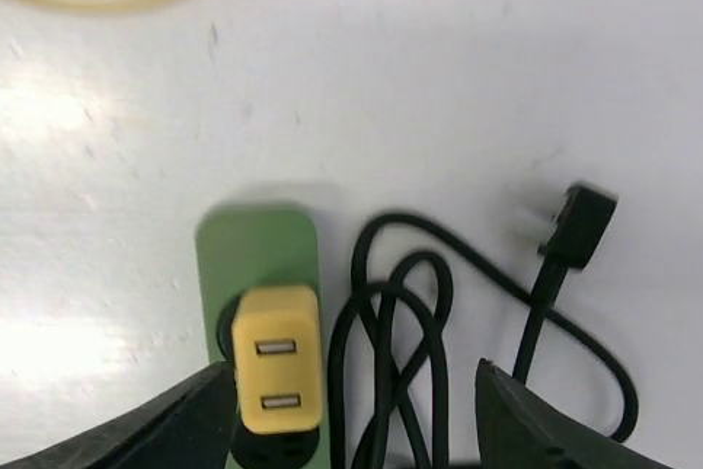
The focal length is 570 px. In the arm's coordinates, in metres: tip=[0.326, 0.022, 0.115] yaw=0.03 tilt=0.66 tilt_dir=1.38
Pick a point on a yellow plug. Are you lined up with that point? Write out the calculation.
Yellow plug: pixel (277, 376)
Where the gripper would land if lowered vertically: (323, 292)
Error right in the image ≈ -0.020 m
Error up in the image ≈ -0.009 m
Image right, in the arm's axes = (cos(yaw), sin(yaw)) = (cos(0.03), sin(0.03)) = (1.000, 0.030)
Image up, in the arm's axes = (-sin(yaw), cos(yaw)) = (-0.030, 1.000)
Move = error right × image right + error up × image up = -0.020 × (1.000, 0.030) + (-0.009) × (-0.030, 1.000) = (-0.020, -0.010) m
Goal = tip + move = (0.326, 0.022) + (-0.020, -0.010) = (0.306, 0.012) m
Length of the move = √((-0.020)² + (-0.010)²) = 0.022 m
Lined up (within 0.02 m)? 0.022 ≥ 0.02, so no
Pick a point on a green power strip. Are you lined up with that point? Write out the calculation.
Green power strip: pixel (261, 258)
Where the gripper would land if lowered vertically: (323, 292)
Error right in the image ≈ -0.025 m
Error up in the image ≈ 0.021 m
Image right, in the arm's axes = (cos(yaw), sin(yaw)) = (cos(0.03), sin(0.03)) = (1.000, 0.030)
Image up, in the arm's axes = (-sin(yaw), cos(yaw)) = (-0.030, 1.000)
Move = error right × image right + error up × image up = -0.025 × (1.000, 0.030) + 0.021 × (-0.030, 1.000) = (-0.026, 0.020) m
Goal = tip + move = (0.326, 0.022) + (-0.026, 0.020) = (0.300, 0.042) m
Length of the move = √((-0.026)² + 0.020²) = 0.033 m
Lined up (within 0.02 m)? 0.033 ≥ 0.02, so no
